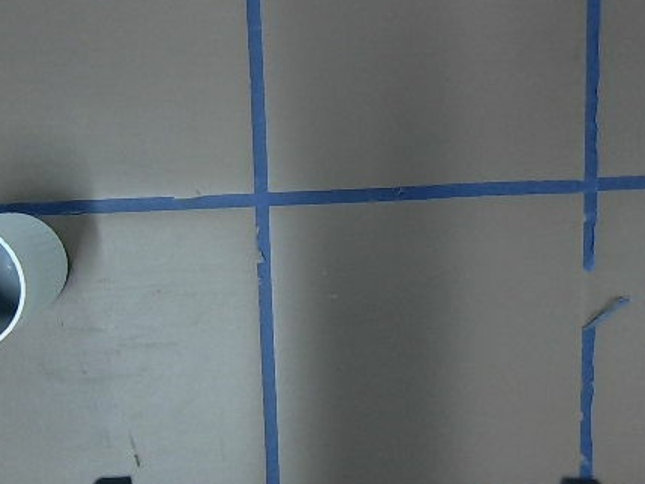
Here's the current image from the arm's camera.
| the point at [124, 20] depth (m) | 0.485 |
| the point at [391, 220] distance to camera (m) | 0.513 |
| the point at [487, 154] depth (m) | 0.511 |
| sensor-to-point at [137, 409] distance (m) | 0.520 |
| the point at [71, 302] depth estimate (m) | 0.508 |
